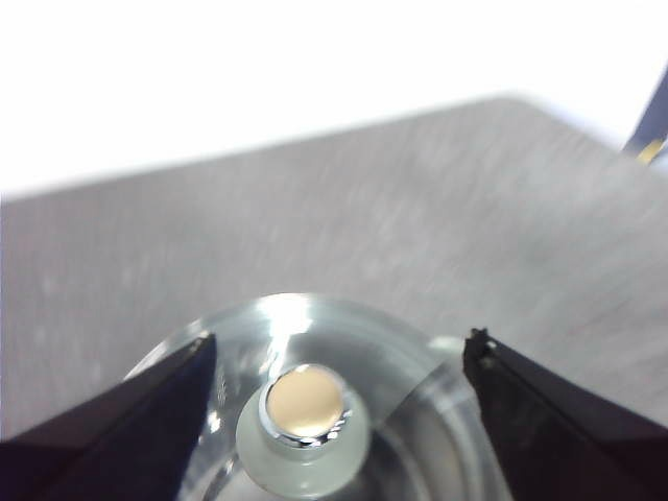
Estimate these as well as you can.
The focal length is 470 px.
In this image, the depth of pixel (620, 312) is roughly 58 centimeters.
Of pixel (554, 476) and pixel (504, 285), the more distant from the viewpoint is pixel (504, 285).
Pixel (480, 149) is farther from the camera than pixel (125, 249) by 27 centimeters.
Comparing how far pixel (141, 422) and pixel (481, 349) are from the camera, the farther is pixel (481, 349).
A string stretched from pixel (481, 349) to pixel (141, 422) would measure 8 centimeters.
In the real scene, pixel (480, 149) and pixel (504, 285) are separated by 36 centimeters, point to point.
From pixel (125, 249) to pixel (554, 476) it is 60 centimeters.
